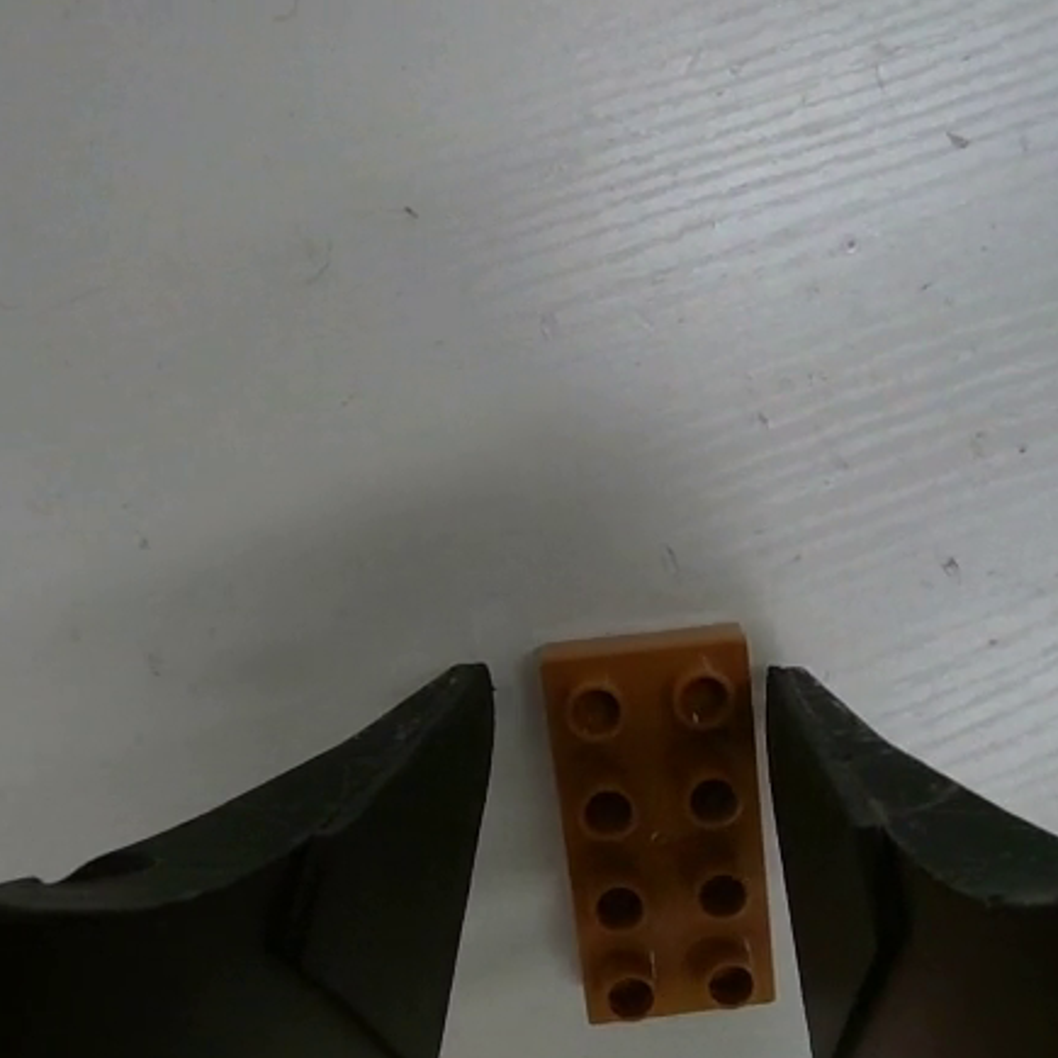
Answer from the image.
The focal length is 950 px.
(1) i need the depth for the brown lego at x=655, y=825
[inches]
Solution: 5.9
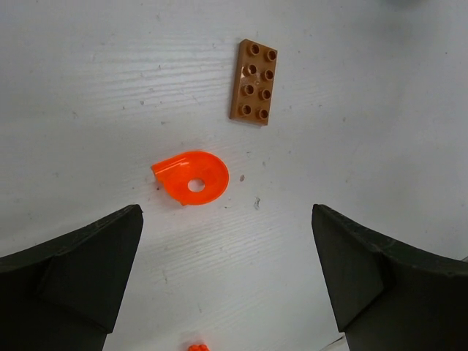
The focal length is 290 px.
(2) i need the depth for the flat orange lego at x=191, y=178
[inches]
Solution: 8.6
